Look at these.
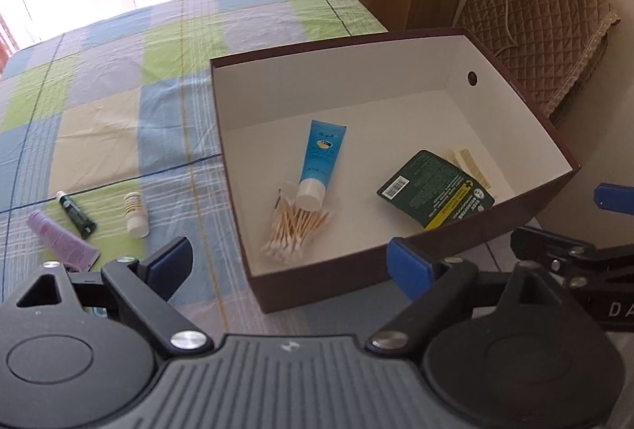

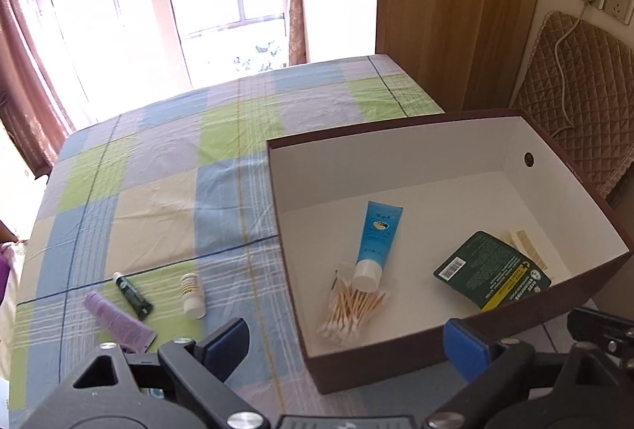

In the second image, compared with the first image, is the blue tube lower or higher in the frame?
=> lower
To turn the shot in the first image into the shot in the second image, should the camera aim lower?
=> no
